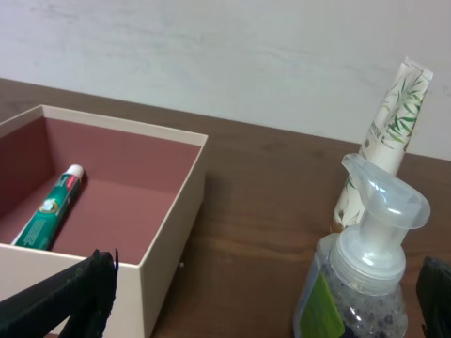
The remaining forward travel before the fingers are even with the green toothpaste tube is 152 mm.
With respect to the gripper tips, the lateral displacement of the green toothpaste tube is 212 mm left.
